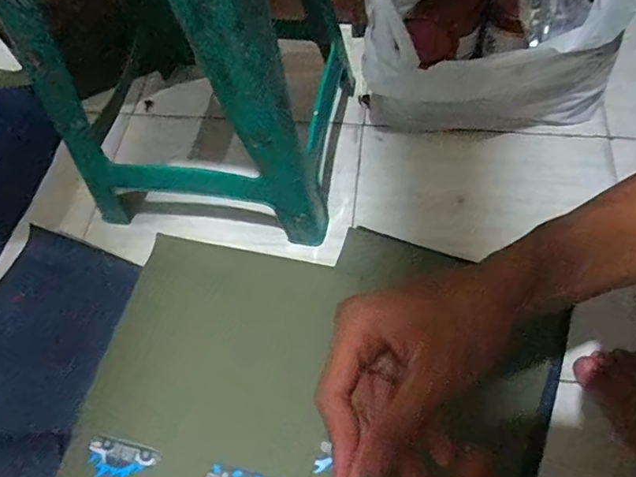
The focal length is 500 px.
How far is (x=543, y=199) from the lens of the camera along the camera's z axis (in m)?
0.719

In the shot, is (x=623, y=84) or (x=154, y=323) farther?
(x=623, y=84)

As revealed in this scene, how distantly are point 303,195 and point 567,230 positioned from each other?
1.283ft

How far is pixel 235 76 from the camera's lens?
1.652 ft

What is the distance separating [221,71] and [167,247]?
0.330 metres

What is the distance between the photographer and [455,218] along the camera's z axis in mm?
749

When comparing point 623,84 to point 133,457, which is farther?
point 623,84

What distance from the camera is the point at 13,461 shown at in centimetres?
63.9

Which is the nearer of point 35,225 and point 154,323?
point 154,323

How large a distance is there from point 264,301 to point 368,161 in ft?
0.902

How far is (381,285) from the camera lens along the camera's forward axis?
2.273ft

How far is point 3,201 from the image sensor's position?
32.56 inches

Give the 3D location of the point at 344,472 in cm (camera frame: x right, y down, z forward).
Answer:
(1.4, 11.5, 24.6)

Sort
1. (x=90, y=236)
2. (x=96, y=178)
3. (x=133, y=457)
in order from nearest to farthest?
(x=133, y=457), (x=96, y=178), (x=90, y=236)

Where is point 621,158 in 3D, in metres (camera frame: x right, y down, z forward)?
(0.491, -0.129, 0.771)

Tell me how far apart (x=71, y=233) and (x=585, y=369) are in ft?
2.429

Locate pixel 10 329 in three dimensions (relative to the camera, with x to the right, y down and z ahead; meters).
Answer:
(-0.418, 0.124, 0.728)

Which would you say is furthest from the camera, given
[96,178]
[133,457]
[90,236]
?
[90,236]

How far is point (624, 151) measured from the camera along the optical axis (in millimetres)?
772

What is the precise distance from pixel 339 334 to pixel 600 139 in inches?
27.96

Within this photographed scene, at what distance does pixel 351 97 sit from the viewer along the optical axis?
34.29 inches

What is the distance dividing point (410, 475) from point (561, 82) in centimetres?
66.3

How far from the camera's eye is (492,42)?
0.783 m
